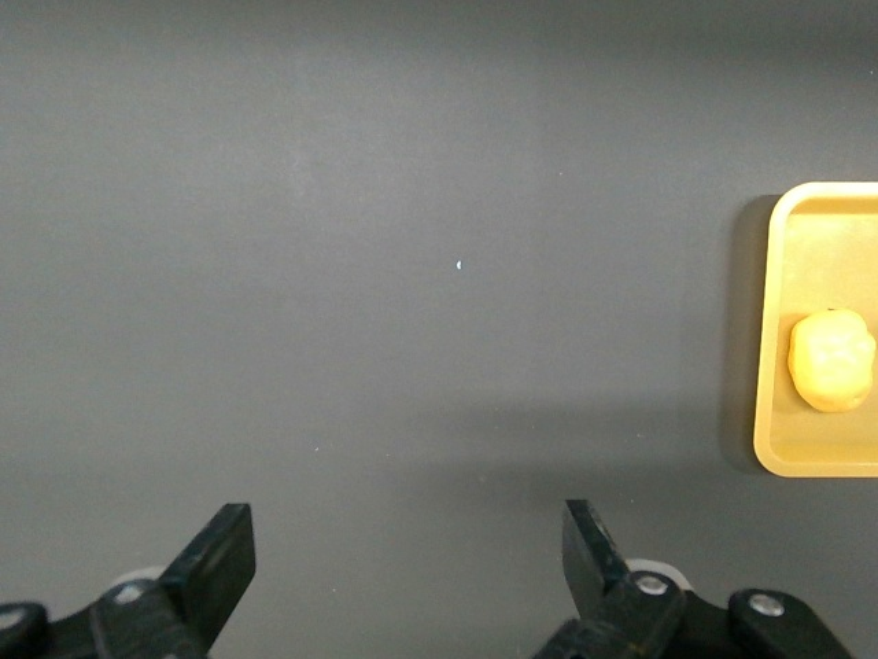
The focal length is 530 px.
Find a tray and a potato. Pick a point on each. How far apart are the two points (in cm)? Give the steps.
Tray: pixel (771, 345), depth ≈ 46.5 cm
Potato: pixel (833, 360), depth ≈ 44.7 cm
Offset in the image plane ≈ 4.4 cm
Depth offset = 46.5 - 44.7 = 1.8 cm
Total distance = √(offset in the image plane² + depth offset²) = √(4.4² + 1.8²) = 4.8 cm
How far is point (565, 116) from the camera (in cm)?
47.1
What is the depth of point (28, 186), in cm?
47.6
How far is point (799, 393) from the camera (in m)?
0.47
